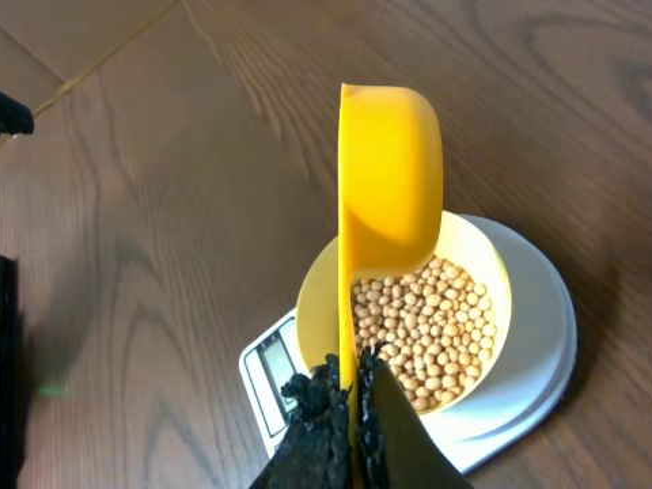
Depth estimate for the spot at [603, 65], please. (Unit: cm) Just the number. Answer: 34.1
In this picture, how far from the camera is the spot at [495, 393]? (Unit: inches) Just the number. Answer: 9.1
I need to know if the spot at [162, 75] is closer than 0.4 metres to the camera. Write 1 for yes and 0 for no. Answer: 0
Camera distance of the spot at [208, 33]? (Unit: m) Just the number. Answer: 0.678
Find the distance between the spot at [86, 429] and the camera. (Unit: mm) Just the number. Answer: 402
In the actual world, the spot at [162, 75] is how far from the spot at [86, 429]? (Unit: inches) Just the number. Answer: 19.9
